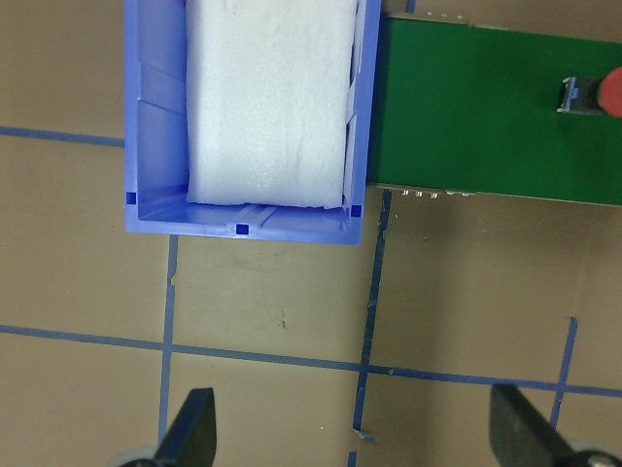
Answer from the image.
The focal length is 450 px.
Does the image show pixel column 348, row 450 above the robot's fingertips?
No.
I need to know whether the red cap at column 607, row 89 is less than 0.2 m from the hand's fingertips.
No.
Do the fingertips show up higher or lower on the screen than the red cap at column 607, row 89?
Lower.
